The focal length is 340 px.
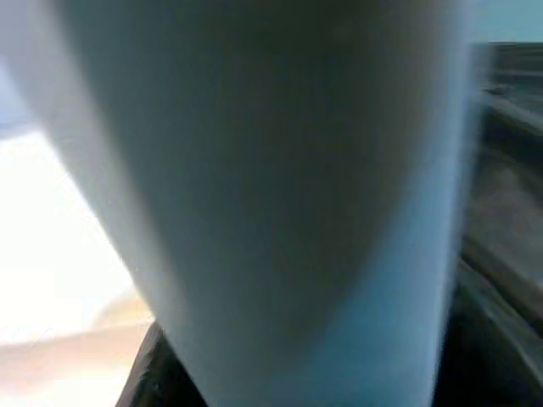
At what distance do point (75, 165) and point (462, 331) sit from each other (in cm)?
8.1

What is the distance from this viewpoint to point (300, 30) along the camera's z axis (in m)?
0.047

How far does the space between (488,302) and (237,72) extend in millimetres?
62

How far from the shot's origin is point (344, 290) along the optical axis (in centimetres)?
6.0

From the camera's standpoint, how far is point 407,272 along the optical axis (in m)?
0.064

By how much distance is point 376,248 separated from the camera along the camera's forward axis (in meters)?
0.062

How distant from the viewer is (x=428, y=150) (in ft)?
0.225

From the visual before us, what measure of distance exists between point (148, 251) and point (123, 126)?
22 millimetres

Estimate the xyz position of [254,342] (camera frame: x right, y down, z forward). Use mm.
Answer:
(-3, 26, 62)

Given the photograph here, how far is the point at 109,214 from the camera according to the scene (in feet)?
0.212

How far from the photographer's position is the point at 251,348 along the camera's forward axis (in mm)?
63

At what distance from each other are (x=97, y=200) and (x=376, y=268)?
53mm

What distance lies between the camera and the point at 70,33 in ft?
0.179

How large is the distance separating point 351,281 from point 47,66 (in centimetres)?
6.7

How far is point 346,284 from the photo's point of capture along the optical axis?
0.060m

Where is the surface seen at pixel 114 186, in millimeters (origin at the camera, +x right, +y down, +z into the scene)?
(-28, -2, 60)

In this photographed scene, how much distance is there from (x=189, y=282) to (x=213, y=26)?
0.040 m

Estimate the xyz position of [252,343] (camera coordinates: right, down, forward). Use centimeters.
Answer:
(-0.4, 2.6, 6.2)
